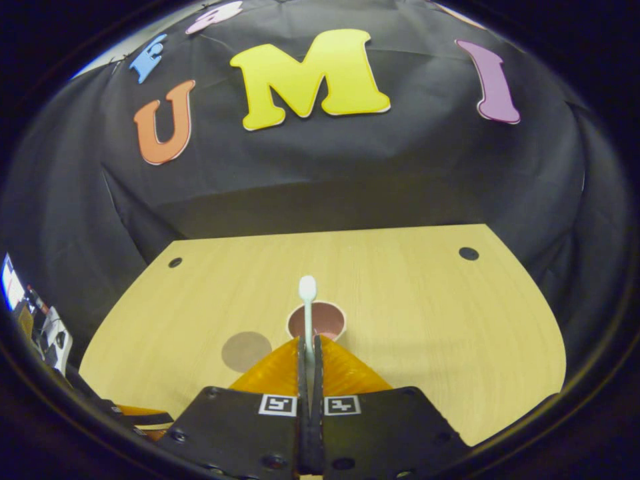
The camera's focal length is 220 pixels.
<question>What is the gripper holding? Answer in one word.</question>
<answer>Toothbrush</answer>
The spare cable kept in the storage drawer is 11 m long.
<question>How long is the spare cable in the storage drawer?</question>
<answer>11 m</answer>
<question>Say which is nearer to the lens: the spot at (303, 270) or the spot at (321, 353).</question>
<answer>The spot at (321, 353) is closer.</answer>
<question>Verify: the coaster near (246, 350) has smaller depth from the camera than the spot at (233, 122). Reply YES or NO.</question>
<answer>YES</answer>
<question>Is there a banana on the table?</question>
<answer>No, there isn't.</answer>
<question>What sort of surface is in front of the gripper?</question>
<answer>It is a light wooden table with a black cloth hung behind it.</answer>
